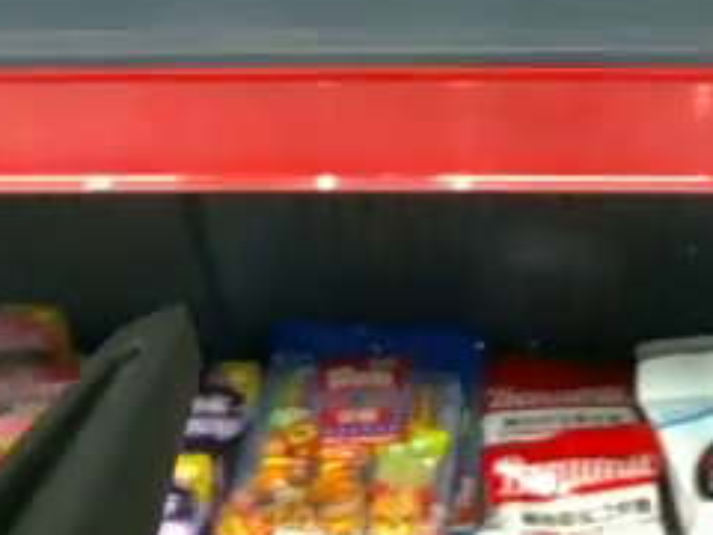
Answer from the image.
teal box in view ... nope
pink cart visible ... nope
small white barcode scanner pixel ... can't see any small white barcode scanner
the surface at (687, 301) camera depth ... 758 mm
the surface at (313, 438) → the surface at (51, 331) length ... 271 mm
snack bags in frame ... yep
